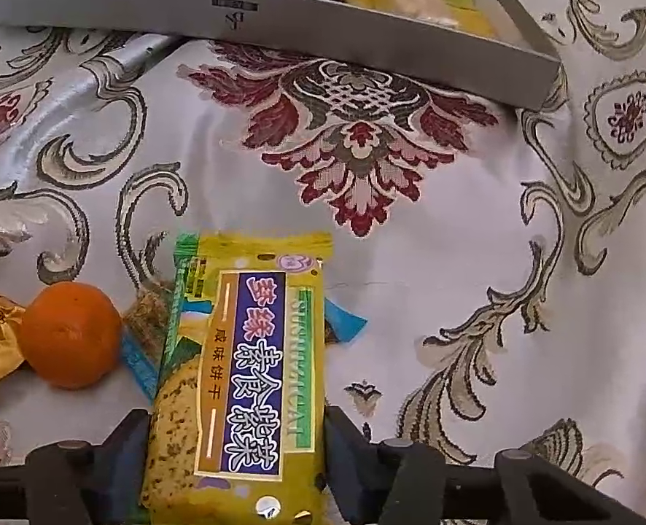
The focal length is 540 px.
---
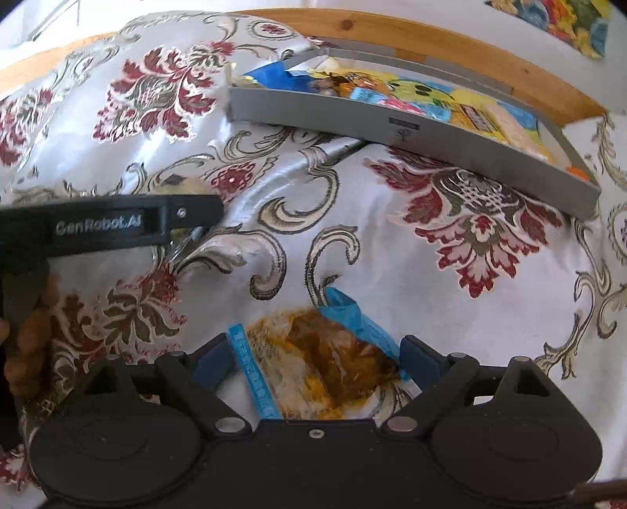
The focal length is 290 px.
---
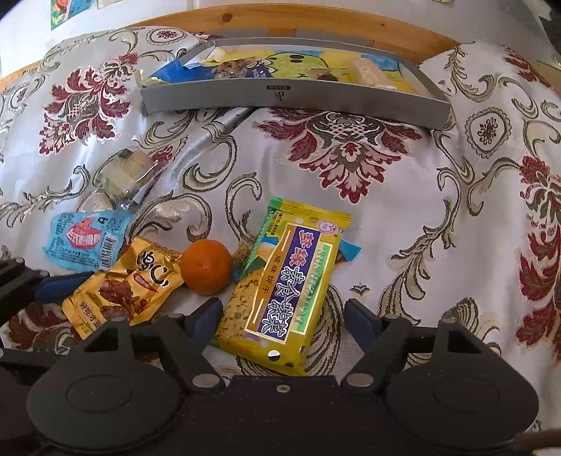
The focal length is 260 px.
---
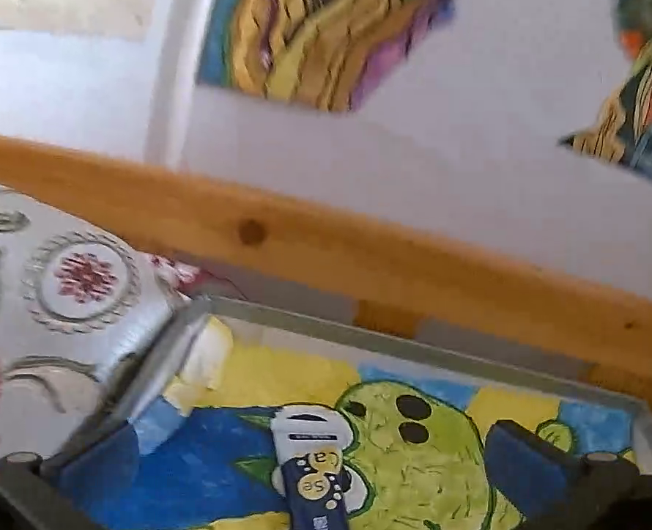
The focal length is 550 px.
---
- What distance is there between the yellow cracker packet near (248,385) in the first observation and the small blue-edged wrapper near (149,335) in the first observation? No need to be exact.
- Around 0.06 meters.
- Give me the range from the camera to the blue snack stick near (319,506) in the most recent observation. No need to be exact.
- About 0.27 meters from the camera.
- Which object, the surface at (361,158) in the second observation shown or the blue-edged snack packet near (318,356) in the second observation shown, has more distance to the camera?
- That's the surface at (361,158) in the second observation shown.
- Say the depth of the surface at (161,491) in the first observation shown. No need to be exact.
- About 0.12 meters.
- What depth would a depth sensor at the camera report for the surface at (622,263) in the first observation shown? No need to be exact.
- Roughly 0.22 meters from the viewpoint.
